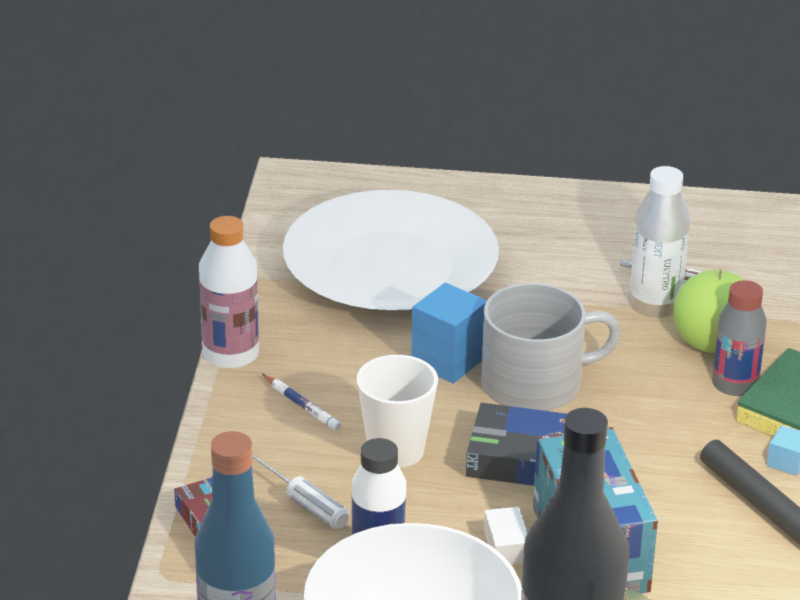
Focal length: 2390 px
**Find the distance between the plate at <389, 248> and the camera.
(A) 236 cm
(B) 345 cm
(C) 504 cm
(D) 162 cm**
(A) 236 cm

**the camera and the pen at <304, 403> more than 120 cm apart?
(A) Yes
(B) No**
(A) Yes

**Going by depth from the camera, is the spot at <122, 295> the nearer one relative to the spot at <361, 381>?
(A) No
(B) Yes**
(A) No

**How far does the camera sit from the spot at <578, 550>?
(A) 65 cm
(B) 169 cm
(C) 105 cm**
(B) 169 cm

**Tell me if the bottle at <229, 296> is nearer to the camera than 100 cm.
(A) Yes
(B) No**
(B) No

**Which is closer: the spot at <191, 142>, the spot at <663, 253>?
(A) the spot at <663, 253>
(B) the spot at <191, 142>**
(A) the spot at <663, 253>

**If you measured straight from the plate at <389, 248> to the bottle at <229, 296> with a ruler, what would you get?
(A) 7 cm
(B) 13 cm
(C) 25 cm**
(C) 25 cm

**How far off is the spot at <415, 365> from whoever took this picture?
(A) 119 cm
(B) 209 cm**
(B) 209 cm

